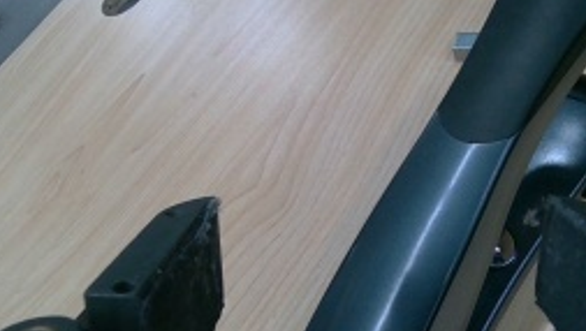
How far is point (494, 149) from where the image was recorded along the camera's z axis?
149 mm

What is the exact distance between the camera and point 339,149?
29.0 cm

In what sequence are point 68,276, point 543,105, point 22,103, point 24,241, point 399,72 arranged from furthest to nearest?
point 22,103 > point 24,241 > point 68,276 > point 399,72 > point 543,105

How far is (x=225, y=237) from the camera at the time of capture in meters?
0.290

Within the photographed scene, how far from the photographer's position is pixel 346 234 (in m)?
0.260

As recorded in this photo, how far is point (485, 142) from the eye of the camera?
15.0 cm

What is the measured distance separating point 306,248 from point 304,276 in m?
0.016

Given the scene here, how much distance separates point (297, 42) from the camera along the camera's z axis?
353mm

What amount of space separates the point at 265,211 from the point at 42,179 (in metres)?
0.196

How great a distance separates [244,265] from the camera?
0.274 m

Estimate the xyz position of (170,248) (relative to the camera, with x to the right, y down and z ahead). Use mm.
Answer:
(-20, 14, 82)

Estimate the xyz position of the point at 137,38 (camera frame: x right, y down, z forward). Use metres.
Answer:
(-0.128, -0.105, 0.436)

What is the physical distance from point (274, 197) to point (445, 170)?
0.494 feet

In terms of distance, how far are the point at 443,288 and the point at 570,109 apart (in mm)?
133

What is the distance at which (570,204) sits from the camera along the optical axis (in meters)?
0.090

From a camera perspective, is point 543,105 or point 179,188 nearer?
point 543,105

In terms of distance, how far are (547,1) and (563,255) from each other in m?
0.104

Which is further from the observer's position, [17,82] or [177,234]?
[17,82]

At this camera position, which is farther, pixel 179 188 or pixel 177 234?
pixel 179 188

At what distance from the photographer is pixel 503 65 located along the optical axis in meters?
0.156

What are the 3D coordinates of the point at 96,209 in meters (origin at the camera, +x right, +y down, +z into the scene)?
(-0.132, 0.030, 0.347)

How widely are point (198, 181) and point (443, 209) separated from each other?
7.93 inches

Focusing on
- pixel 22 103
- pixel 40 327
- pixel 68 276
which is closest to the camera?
pixel 40 327
